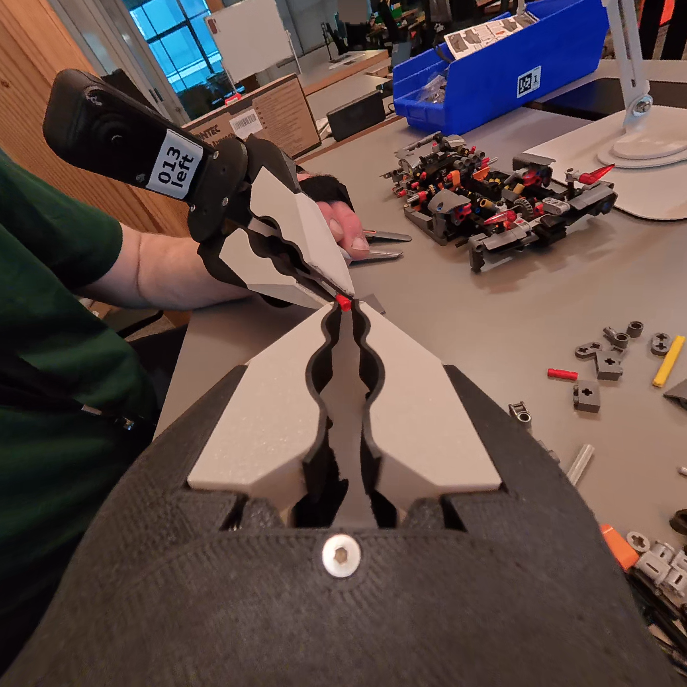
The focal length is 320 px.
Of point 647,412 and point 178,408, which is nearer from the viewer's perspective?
point 647,412

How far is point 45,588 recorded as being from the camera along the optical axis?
0.790ft

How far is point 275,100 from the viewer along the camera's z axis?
68.8 centimetres

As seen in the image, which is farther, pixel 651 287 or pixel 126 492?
pixel 651 287

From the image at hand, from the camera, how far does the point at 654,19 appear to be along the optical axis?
166.4 centimetres

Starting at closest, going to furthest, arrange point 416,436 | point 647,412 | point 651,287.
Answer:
1. point 416,436
2. point 647,412
3. point 651,287

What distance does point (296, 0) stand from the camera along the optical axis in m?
4.743

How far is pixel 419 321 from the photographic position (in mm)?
273

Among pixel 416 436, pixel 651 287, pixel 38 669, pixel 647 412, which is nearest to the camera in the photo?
pixel 38 669

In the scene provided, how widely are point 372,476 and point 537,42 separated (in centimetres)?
68.0

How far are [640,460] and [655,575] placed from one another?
51 millimetres

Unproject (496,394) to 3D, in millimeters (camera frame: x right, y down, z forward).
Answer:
(98, 33, 207)

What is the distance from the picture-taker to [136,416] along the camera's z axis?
31.8 centimetres

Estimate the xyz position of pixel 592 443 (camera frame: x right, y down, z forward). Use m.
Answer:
(0.131, 0.053, 0.171)

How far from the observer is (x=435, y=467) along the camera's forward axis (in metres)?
0.068

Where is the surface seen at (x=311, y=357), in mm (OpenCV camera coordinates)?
(-10, 4, 97)

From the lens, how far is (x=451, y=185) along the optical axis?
0.339 metres

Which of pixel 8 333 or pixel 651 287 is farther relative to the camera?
pixel 8 333

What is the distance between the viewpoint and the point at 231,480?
0.212 ft

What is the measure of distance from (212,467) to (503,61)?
2.160 feet

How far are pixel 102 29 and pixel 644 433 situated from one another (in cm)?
591.4

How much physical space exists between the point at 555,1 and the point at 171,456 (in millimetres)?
876

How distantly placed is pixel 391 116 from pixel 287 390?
2.809 feet
